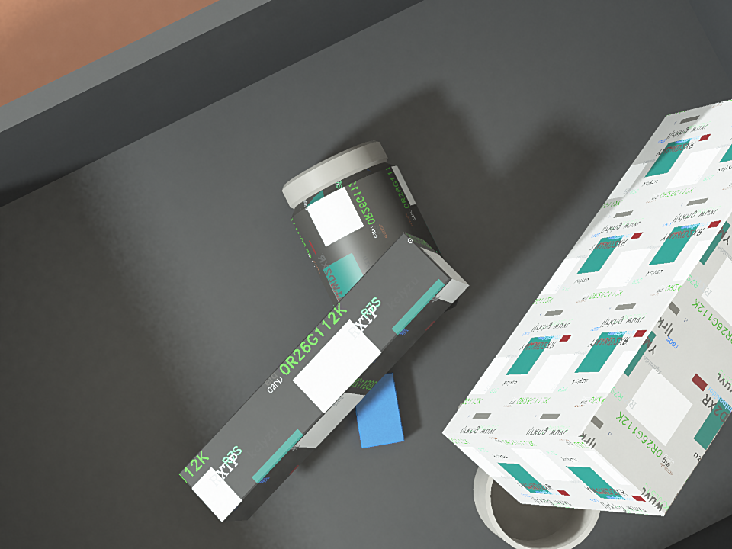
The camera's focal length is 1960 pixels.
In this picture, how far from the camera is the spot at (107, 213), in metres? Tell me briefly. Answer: In this image, the depth of the spot at (107, 213) is roughly 1.23m.
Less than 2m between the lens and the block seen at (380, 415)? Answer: Yes
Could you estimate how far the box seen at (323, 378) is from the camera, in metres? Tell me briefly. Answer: The box seen at (323, 378) lies at roughly 1.12m from the camera.
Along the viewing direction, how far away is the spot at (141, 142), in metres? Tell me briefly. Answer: In camera coordinates, the spot at (141, 142) has a depth of 1.23m.
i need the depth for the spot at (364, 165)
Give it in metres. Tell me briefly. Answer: From where the picture was taken, the spot at (364, 165) is about 1.17m away.
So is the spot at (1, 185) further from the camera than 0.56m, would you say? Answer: Yes
